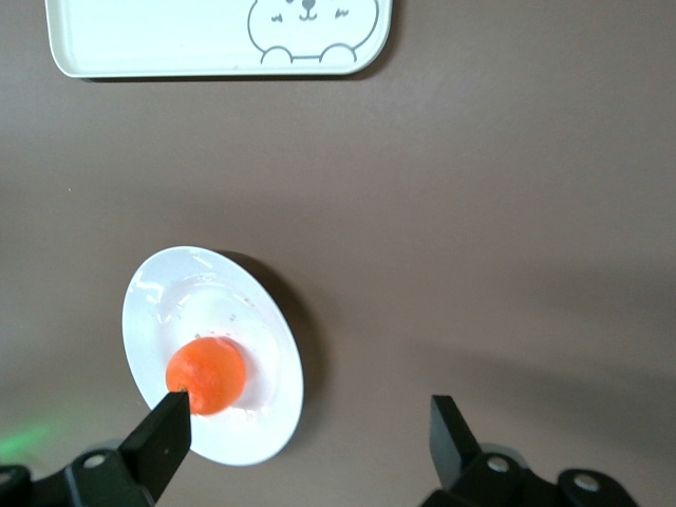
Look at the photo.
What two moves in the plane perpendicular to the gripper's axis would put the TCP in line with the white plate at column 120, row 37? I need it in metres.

0.206 metres left, 0.247 metres up

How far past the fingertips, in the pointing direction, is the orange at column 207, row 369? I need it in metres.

0.202 metres

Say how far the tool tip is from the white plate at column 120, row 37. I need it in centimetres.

42.1 centimetres

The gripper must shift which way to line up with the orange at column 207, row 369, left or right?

left

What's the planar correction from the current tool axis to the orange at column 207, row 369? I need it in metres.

0.109 metres left, 0.068 metres down

